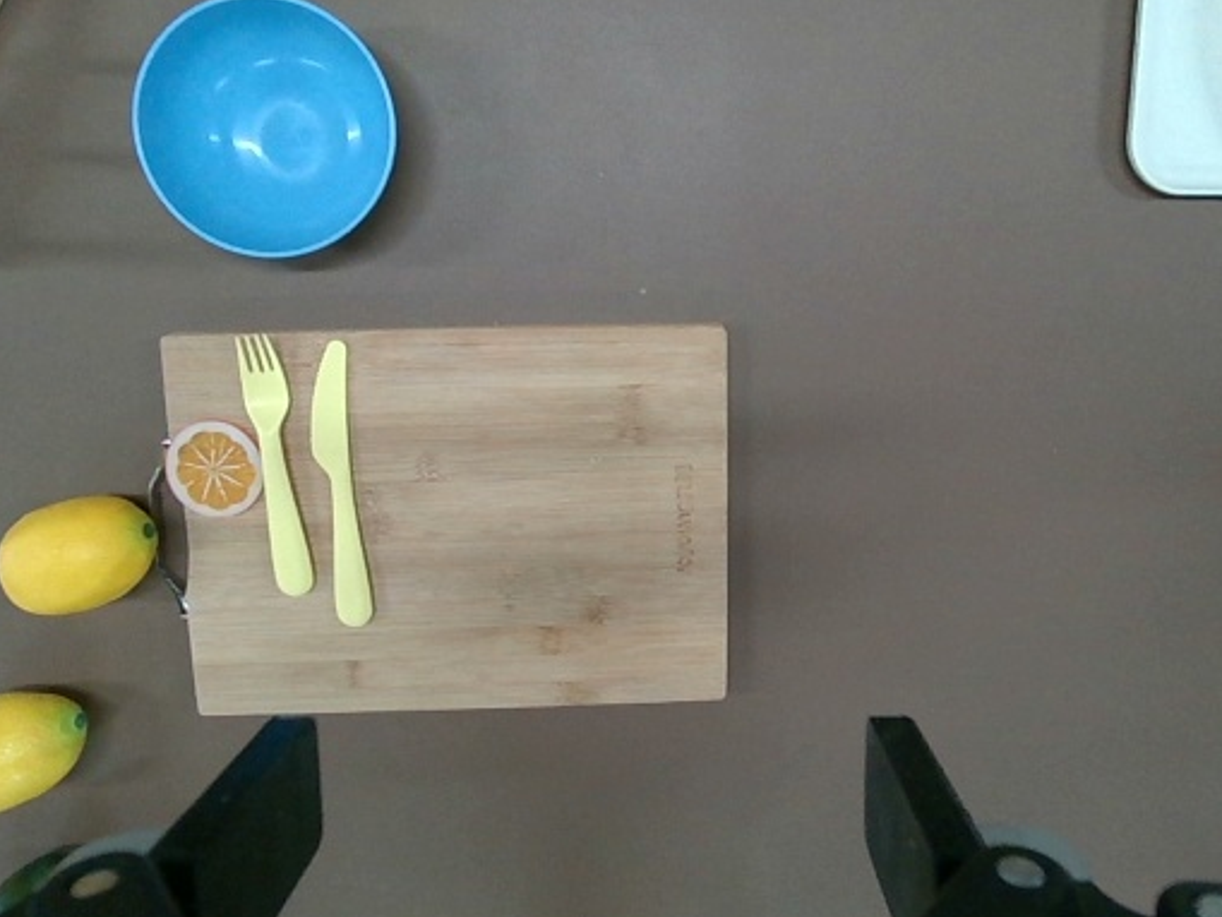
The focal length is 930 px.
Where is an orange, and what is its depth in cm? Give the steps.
Location: (210, 459)
Edges: (213, 421), (213, 514)
Size in pixels = 514 - 421 = 93 px
True size ≈ 5.6 cm
Depth = focal length × true size / size in pixels = 930 × 5.6 / 93 = 56.0 cm
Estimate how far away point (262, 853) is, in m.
0.129
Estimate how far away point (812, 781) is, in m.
0.612
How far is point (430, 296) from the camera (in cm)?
55.3
